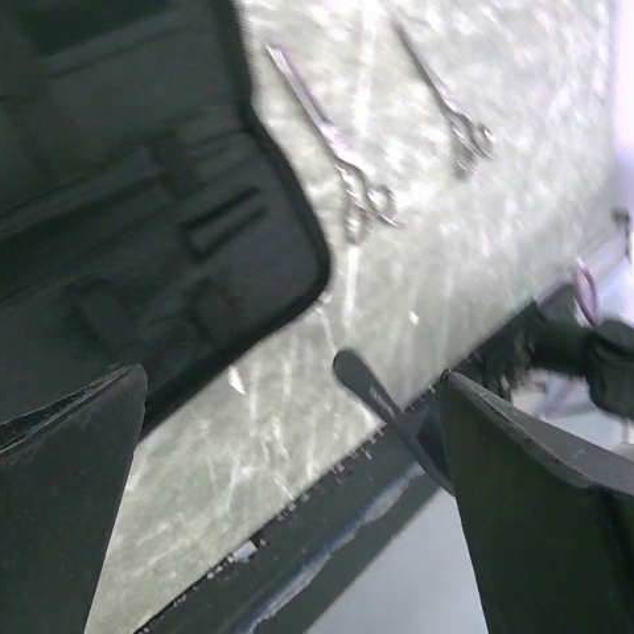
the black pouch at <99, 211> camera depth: 0.248 m
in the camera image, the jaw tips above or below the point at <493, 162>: Below
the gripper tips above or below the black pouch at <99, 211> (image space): Below
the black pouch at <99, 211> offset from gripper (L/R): Left 0.097 m
